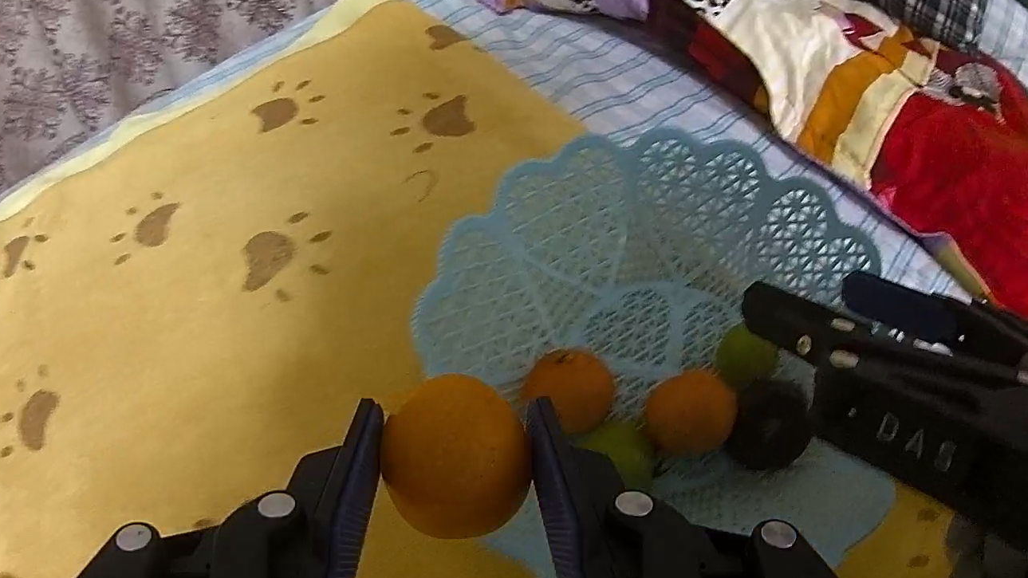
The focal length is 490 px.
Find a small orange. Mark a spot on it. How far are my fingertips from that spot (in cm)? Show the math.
Where the fingertips would meet: pixel (454, 415), depth: about 13.1 cm
Small orange: pixel (573, 380), depth: about 18.6 cm
Ahead = object depth - fingertip depth = 18.6 - 13.1 = 5.5 cm
Right of the fingertips: about 4.6 cm
Down from the fingertips: about 0.2 cm
Total distance = sqrt(ahead^2 + right^2 + down^2) = sqrt(5.5^2 + 4.6^2 + 0.2^2) = 7.2 cm
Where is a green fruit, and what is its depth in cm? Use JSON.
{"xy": [621, 442], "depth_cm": 17.3}
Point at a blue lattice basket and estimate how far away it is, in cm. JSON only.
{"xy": [630, 254], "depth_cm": 24.0}
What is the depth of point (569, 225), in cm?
23.5
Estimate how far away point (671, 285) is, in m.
0.235
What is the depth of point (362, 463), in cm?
9.5
